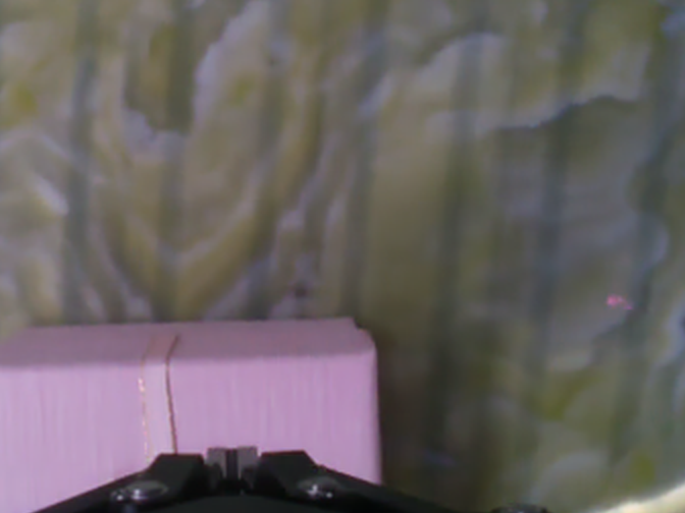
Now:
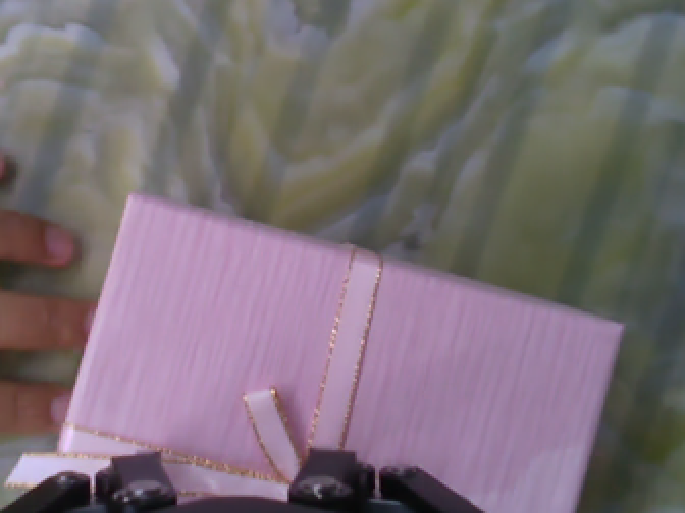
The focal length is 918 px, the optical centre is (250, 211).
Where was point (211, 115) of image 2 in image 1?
[102, 229]
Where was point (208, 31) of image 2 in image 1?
[79, 159]
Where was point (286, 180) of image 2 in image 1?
[181, 266]
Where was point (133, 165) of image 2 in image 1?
[49, 288]
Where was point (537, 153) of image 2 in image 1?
[388, 187]
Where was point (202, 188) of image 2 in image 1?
[113, 292]
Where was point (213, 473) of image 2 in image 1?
out of view
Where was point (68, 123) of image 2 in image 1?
out of view
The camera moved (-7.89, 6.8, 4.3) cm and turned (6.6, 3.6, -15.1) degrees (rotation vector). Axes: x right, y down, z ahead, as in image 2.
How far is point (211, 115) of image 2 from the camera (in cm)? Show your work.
Match in image 1: (102, 229)
Lens distortion: small
With the camera's turn undone = (102, 229) rotated by (-6.6, -3.6, 15.1) degrees = (28, 287)
Disparity in x = 28 - 211 = -183 px
Pixels from centre = 28 - 250 = -222 px
Depth = (focal length · move right - pixels from centre · move ahead) / disparity = (918 · (-7.89) - (-222) · 4.3) / (-183) = (-7243.02 - (-954.6)) / (-183) = -6288.42 / (-183) = 34.4 cm
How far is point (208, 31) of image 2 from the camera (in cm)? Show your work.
Match in image 1: (79, 159)
Lens distortion: small
With the camera's turn undone = (79, 159) rotated by (-6.6, -3.6, 15.1) degrees = (26, 213)
Disparity in x = 26 - 208 = -182 px
Pixels from centre = 26 - 250 = -224 px
Depth = (focal length · move right - pixels from centre · move ahead) / disparity = (918 · (-7.89) - (-224) · 4.3) / (-182) = (-7243.02 - (-963.2)) / (-182) = -6279.82 / (-182) = 34.5 cm
